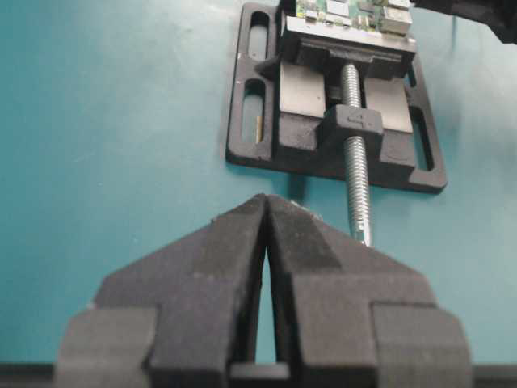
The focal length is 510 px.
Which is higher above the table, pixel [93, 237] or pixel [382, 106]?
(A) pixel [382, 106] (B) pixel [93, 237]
(A) pixel [382, 106]
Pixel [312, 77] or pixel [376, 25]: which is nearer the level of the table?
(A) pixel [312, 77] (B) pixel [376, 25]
(A) pixel [312, 77]
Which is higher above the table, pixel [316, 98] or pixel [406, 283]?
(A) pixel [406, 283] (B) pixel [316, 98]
(A) pixel [406, 283]
